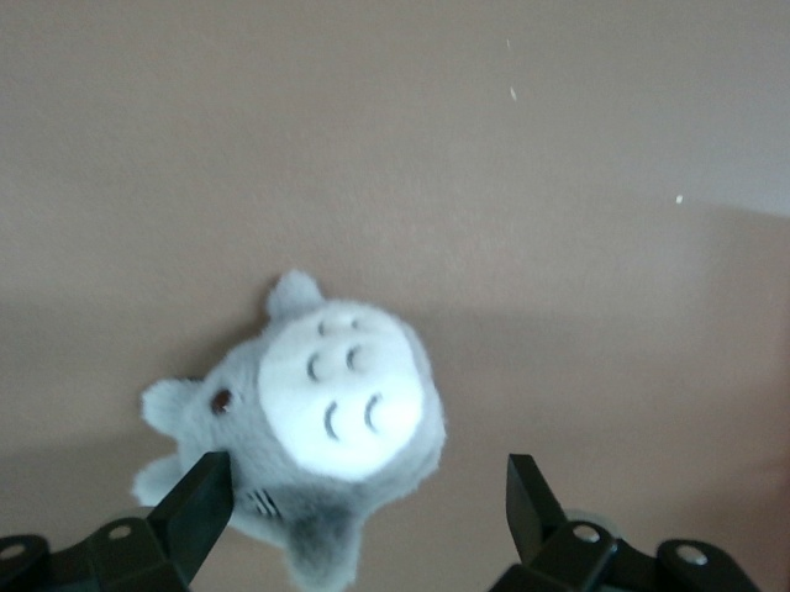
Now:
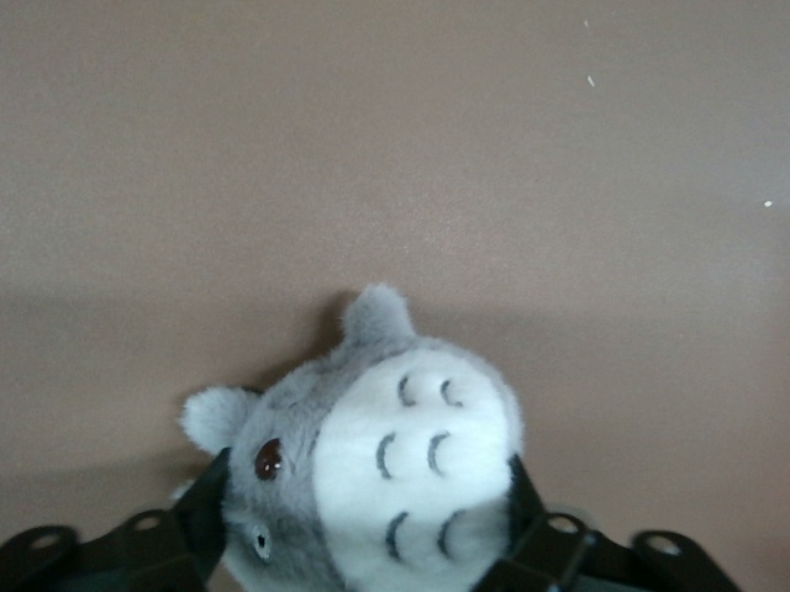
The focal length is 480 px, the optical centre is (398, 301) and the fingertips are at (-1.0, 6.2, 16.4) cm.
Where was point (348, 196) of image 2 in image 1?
[297, 194]
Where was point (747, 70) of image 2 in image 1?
[658, 83]
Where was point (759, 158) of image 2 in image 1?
[670, 159]
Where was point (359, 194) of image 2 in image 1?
[306, 192]
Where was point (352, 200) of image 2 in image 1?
[300, 197]
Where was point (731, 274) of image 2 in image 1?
[646, 262]
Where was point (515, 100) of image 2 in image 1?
[444, 111]
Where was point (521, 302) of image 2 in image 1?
[451, 285]
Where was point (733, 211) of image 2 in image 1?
[648, 206]
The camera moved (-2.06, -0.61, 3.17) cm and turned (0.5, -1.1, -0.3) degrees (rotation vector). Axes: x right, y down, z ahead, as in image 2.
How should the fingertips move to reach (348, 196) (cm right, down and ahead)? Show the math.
In image 1: (297, 194)
Lens distortion: small
Corrected for the turn = (297, 194) rotated by (-0.5, 1.1, 0.3) degrees = (307, 198)
Disparity in x = 307 − 348 = -41 px
Pixels from centre = 307 − 398 = -91 px
Depth = (focal length × move right − pixels from centre × move ahead) ÷ disparity = (480 × (-2.06) − (-91) × 3.17) ÷ (-41) = (-988.8 − (-288.47)) ÷ (-41) = -700.33 ÷ (-41) = 17.1 cm
Right of the camera = (x − centre x) × depth ÷ focal length = (348 − 398) × 17.1 ÷ 480 = -1.8 cm
Down from the camera = (y − centre y) × depth ÷ focal length = (196 − 301) × 17.1 ÷ 480 = -3.7 cm
From the fingertips = (right, down, depth) − fingertips = (-1.8, -3.7, 17.1) − (-1.0, 6.2, 16.4) = (-0.8, -9.9, 0.7) cm
Between the fingers? no
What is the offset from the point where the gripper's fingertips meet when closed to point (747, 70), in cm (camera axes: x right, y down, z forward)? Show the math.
In image 1: (658, 83)
Lens distortion: small
Corrected for the turn = (658, 83) rotated by (-0.5, 1.1, 0.3) degrees = (670, 87)
Disparity in x = 670 − 747 = -77 px
Pixels from centre = 670 − 398 = 272 px
Depth = (focal length × move right − pixels from centre × move ahead) ÷ disparity = (480 × (-2.06) − 272 × 3.17) ÷ (-77) = (-988.8 − 862.24) ÷ (-77) = -1851.04 ÷ (-77) = 24.0 cm
Right of the camera ≈ 17.6 cm
Down from the camera ≈ -11.7 cm
From the fingertips = (right, down, depth) − fingertips = (17.6, -11.7, 24.0) − (-1.0, 6.2, 16.4) = (18.6, -17.9, 7.6) cm
Between the fingers? no
